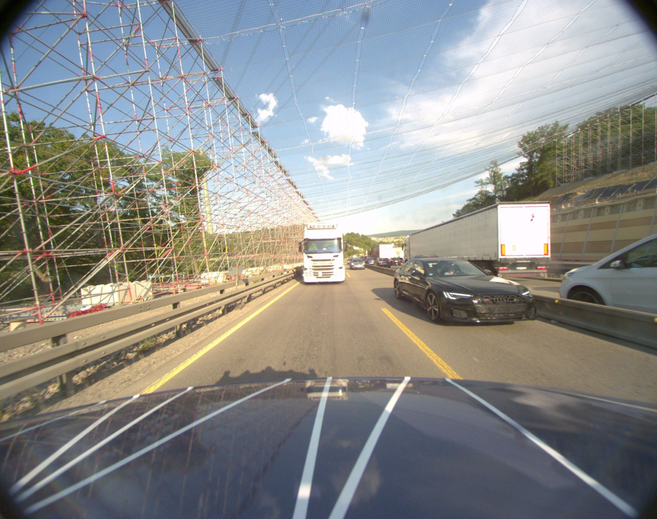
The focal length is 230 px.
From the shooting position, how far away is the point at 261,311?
24.7ft

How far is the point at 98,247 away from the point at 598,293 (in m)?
51.5

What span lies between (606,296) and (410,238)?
20.5 metres

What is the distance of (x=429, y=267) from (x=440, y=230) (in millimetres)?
12130

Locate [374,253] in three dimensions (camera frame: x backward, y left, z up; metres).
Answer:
(-53.59, -10.38, 2.00)

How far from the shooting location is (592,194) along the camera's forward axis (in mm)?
59333

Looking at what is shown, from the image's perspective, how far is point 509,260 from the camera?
11582 millimetres

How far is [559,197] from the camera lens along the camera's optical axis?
70683mm

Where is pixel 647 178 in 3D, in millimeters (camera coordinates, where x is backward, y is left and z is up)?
(-52099, -71664, 18950)

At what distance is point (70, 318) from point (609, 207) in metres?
76.1

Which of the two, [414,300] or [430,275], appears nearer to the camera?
[414,300]

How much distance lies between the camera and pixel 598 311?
480cm

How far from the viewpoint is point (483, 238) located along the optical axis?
506 inches

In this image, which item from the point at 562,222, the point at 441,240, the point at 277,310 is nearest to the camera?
the point at 277,310

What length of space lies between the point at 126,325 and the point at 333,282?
10224 millimetres

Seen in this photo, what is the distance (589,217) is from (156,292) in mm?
75714

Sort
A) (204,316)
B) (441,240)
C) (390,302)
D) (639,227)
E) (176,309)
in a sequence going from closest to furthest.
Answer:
(176,309)
(204,316)
(390,302)
(441,240)
(639,227)

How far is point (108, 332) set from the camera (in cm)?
324

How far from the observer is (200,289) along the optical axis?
1244cm

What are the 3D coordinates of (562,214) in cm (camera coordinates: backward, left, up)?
(-5601, -5642, 1166)

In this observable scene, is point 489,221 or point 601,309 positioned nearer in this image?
point 601,309

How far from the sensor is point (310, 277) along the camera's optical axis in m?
13.3

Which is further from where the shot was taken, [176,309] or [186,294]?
[186,294]
